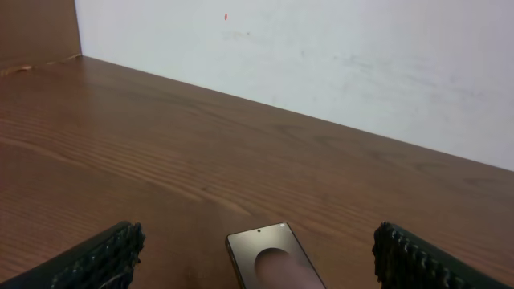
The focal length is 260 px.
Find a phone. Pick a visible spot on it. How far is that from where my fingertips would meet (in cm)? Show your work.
Where the fingertips would meet: at (256, 237), depth ≈ 9.5 cm
Phone: at (271, 264), depth ≈ 25.9 cm
Ahead = object depth - fingertip depth = 25.9 - 9.5 = 16.4 cm
Right of the fingertips ≈ 1.3 cm
Down from the fingertips ≈ 8.5 cm
Distance = √(ahead² + right² + down²) = √(16.4² + 1.3² + 8.5²) = 18.5 cm
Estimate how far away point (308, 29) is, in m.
0.53
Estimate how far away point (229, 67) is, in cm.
59.3
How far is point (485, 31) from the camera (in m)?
0.48
